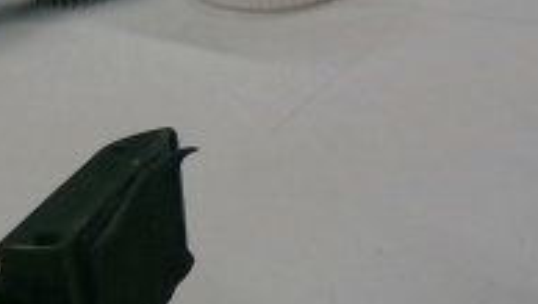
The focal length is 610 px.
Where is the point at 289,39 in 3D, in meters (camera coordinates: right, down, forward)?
(0.012, -0.061, 0.329)

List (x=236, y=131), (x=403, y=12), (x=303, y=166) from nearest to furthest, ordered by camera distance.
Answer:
(x=303, y=166), (x=236, y=131), (x=403, y=12)

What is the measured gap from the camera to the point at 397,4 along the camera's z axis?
0.342 meters

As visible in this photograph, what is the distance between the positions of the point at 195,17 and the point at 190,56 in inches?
2.13

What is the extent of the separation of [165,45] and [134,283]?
11.19 inches

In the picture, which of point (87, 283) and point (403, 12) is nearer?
point (87, 283)

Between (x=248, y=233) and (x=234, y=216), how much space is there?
0.011 m

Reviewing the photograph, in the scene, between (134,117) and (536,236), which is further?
(134,117)

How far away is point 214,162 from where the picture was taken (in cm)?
25.0

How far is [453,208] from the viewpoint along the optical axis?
202mm

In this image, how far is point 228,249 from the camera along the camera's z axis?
0.682 ft

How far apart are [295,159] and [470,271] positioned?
0.287 ft

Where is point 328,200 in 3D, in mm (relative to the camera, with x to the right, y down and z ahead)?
(22, 18, 218)

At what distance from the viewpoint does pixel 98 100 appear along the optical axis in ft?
1.021

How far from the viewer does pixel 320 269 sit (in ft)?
0.632

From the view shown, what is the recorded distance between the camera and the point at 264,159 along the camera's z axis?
0.807 feet

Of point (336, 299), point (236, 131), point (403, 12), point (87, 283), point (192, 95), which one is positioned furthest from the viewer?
point (403, 12)

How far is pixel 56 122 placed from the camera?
0.302 m

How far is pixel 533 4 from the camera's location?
1.026 ft

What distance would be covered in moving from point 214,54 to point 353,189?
144 millimetres

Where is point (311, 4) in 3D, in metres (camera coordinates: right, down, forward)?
(0.027, -0.089, 0.363)

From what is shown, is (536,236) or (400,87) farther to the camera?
(400,87)
